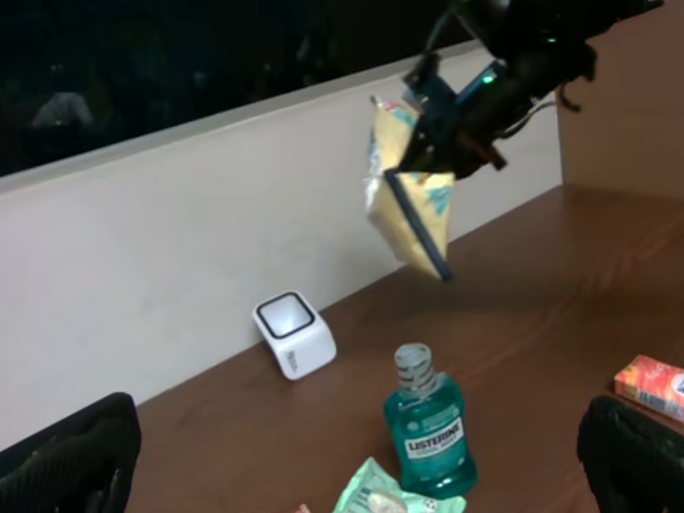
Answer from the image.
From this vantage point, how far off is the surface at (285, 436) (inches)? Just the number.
23.0
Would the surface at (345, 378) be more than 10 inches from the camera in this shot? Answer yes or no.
yes
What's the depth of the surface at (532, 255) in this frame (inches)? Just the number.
33.2
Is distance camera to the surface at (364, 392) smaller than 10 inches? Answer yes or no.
no
